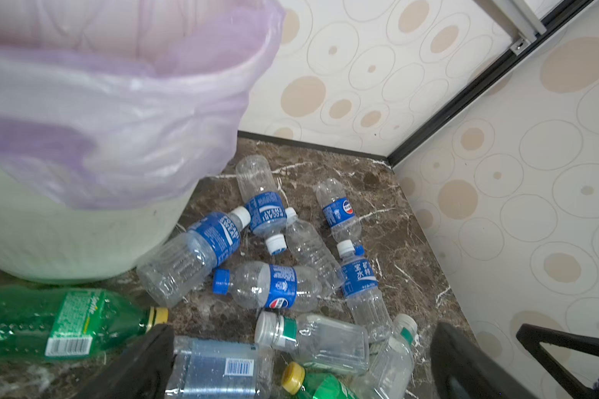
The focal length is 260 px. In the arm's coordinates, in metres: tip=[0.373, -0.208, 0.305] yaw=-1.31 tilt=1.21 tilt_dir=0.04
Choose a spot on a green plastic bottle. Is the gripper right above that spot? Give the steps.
Green plastic bottle: pixel (21, 322)
Where the gripper would land: (165, 393)
Offset right in the picture ≈ -0.137 m
Offset up in the picture ≈ 0.041 m
Picture right, in the arm's axes = (cos(yaw), sin(yaw)) = (cos(-1.31), sin(-1.31)) = (0.258, -0.966)
Picture up, in the arm's axes = (-sin(yaw), cos(yaw)) = (0.966, 0.258)
Move = offset right × picture right + offset up × picture up = -0.137 × (0.258, -0.966) + 0.041 × (0.966, 0.258) = (0.004, 0.143) m
Target = tip + move = (0.373, -0.208) + (0.004, 0.143) = (0.377, -0.065) m
Length of the move = √(0.004² + 0.143²) = 0.143 m
Lined up (within 0.02 m)? 0.143 ≥ 0.02, so no
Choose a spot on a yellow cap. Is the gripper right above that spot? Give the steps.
Yellow cap: pixel (292, 381)
Where the gripper would land: (165, 393)
Offset right in the picture ≈ 0.138 m
Offset up in the picture ≈ 0.012 m
Picture right, in the arm's axes = (cos(yaw), sin(yaw)) = (cos(-1.31), sin(-1.31)) = (0.258, -0.966)
Picture up, in the arm's axes = (-sin(yaw), cos(yaw)) = (0.966, 0.258)
Move = offset right × picture right + offset up × picture up = 0.138 × (0.258, -0.966) + 0.012 × (0.966, 0.258) = (0.047, -0.130) m
Target = tip + move = (0.373, -0.208) + (0.047, -0.130) = (0.420, -0.338) m
Length of the move = √(0.047² + (-0.130)²) = 0.138 m
Lined up (within 0.02 m)? 0.138 ≥ 0.02, so no
